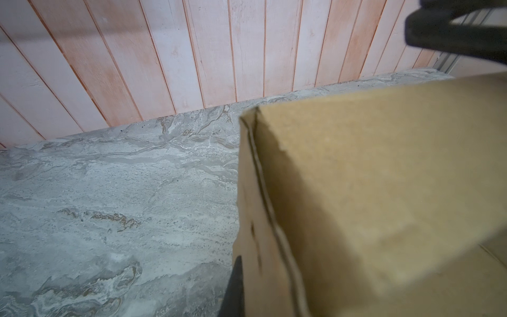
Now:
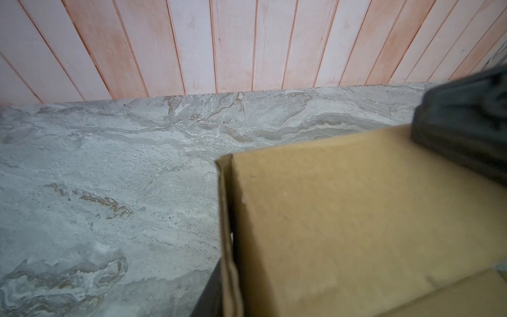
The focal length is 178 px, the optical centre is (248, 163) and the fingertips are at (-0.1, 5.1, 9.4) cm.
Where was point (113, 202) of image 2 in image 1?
[122, 217]
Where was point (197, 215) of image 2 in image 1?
[198, 217]
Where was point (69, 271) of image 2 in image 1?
[90, 281]
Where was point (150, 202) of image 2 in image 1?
[155, 212]
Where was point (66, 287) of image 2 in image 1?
[89, 294]
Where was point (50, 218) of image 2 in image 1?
[67, 238]
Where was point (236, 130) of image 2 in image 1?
[225, 139]
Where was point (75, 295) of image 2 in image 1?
[98, 299]
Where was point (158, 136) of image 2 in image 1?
[156, 153]
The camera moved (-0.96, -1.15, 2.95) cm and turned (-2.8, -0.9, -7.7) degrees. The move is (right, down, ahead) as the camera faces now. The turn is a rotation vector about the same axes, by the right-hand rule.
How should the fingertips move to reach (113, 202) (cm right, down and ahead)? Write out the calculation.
In image 1: (122, 217)
Lens distortion: small, but non-square pixels can throw off triangulation
Depth ≈ 21.5 cm
Right of the camera ≈ -16.3 cm
Down from the camera ≈ 4.4 cm
Offset = (right, down, depth) − fingertips = (-16.3, 4.4, 21.5) − (-0.1, 5.1, 9.4) = (-16.2, -0.7, 12.1) cm
Would the fingertips close on that exact spot? no
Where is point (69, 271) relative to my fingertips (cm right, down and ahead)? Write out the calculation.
In image 1: (90, 281)
Lens distortion: small, but non-square pixels can throw off triangulation
Depth ≈ 17.1 cm
Right of the camera ≈ -17.2 cm
Down from the camera ≈ 9.7 cm
Offset = (right, down, depth) − fingertips = (-17.2, 9.7, 17.1) − (-0.1, 5.1, 9.4) = (-17.1, 4.6, 7.7) cm
Would the fingertips close on that exact spot? no
